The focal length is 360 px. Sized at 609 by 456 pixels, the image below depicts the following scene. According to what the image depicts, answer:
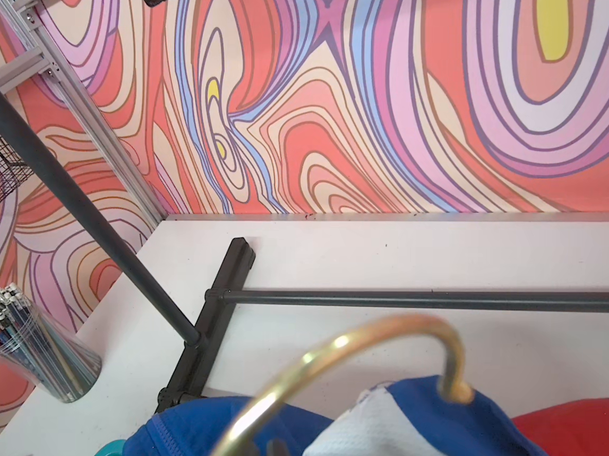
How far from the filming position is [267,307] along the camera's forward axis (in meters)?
0.53

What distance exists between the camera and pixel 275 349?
0.48 meters

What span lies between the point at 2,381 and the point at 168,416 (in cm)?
54.3

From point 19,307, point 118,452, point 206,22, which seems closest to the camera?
point 118,452

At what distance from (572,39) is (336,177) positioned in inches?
12.49

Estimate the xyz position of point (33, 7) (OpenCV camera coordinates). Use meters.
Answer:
(-0.476, -0.360, 0.602)

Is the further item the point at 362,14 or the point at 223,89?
the point at 223,89

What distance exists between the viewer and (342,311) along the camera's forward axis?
489 mm

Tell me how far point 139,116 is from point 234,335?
45.6 cm

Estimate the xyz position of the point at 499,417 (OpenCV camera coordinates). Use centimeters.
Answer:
(8.1, 7.5, 15.5)

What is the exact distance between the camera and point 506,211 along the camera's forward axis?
0.56m

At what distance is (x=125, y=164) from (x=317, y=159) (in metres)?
0.46

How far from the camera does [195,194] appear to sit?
0.78m

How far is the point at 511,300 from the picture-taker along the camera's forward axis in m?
0.41

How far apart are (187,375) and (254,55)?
43.8cm

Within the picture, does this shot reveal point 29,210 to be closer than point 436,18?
No

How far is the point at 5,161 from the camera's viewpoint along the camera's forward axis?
567mm

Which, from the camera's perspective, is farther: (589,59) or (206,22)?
(206,22)

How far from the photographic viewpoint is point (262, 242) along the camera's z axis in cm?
65.3

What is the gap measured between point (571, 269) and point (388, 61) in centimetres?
31.7

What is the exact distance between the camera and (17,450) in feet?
1.56

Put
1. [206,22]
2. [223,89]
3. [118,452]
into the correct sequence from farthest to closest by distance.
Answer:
1. [223,89]
2. [206,22]
3. [118,452]

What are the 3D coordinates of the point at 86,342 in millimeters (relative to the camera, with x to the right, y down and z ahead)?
(-402, 196, 600)
